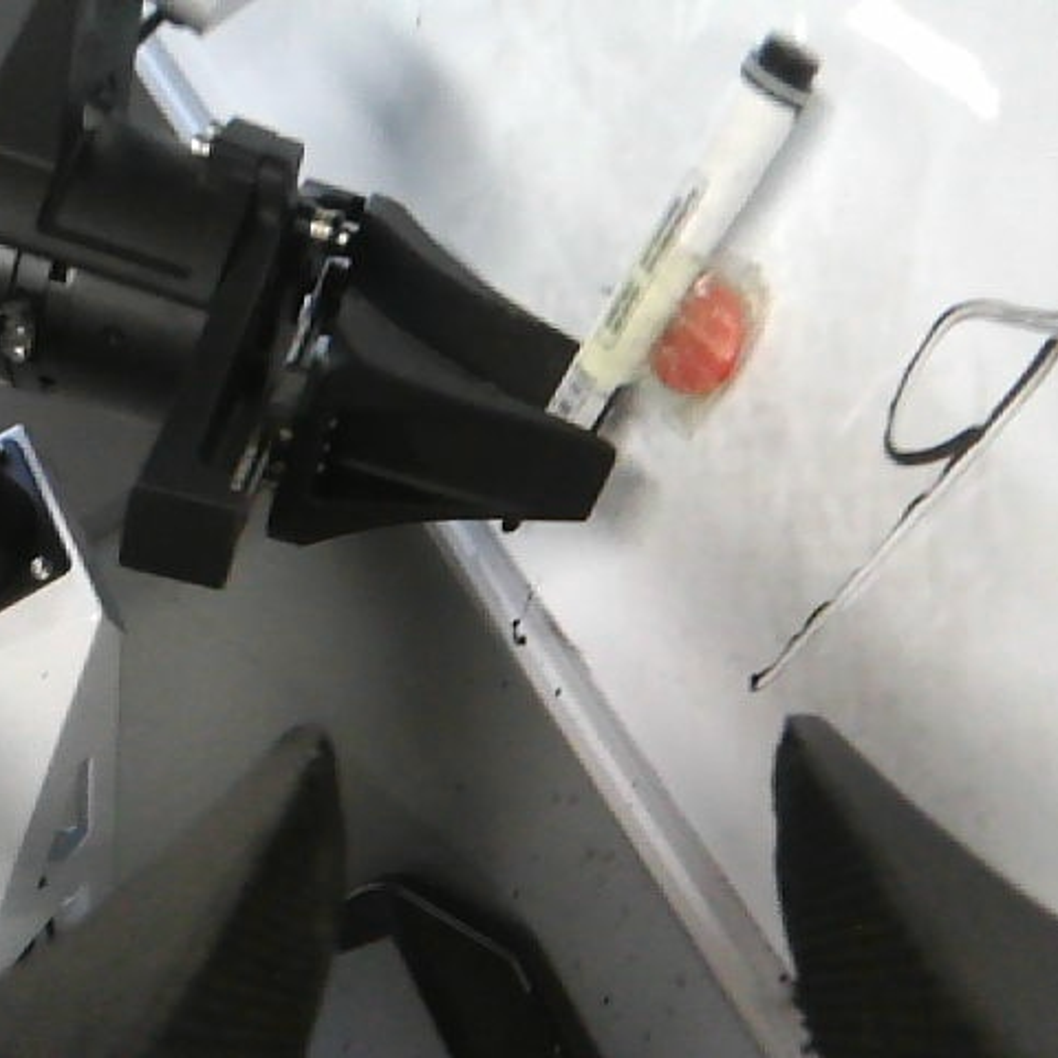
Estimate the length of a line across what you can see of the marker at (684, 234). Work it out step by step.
Real size ≈ 1.3 cm
Edge pixels: (663, 222), (712, 250)
Size in pixels = sqrt((712 - 663)^2 + (250 - 222)^2) = 56 px
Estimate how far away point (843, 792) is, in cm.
9.2
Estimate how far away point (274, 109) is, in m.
0.396
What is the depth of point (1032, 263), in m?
0.205
